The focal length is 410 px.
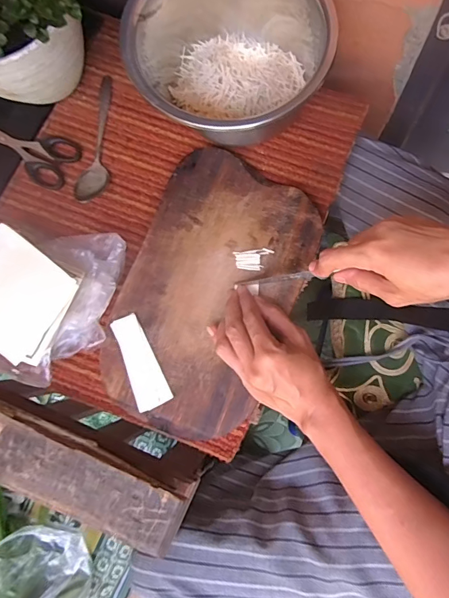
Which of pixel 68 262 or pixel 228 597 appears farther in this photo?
pixel 68 262

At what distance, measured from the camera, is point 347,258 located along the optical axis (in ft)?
1.057

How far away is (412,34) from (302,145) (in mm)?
201

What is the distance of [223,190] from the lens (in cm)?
47.0

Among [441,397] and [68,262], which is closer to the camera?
[441,397]

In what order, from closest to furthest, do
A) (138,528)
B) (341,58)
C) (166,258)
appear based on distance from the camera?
(138,528) → (166,258) → (341,58)

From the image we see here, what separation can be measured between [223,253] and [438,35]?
0.380 m

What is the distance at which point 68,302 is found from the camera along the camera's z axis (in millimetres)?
478

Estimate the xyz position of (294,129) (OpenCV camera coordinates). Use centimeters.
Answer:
(8.9, -21.3, 48.4)

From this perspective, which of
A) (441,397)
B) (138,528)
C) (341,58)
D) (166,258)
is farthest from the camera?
(341,58)

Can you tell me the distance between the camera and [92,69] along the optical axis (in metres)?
0.541

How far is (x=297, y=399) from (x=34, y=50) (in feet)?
1.347

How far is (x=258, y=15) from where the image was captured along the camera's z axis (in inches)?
19.69

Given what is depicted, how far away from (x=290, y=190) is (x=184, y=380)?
238 mm

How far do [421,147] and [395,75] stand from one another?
35.5 centimetres

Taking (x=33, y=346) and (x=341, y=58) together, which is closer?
(x=33, y=346)

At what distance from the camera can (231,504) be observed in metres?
0.482

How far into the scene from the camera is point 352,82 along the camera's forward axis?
56.3 centimetres

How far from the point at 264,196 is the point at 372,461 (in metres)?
0.293

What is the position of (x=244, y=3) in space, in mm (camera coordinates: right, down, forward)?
(26, -376, 487)

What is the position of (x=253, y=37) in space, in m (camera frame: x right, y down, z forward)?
(0.039, -0.339, 0.499)

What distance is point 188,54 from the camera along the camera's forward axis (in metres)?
0.499

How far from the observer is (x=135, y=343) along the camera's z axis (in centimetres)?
46.7
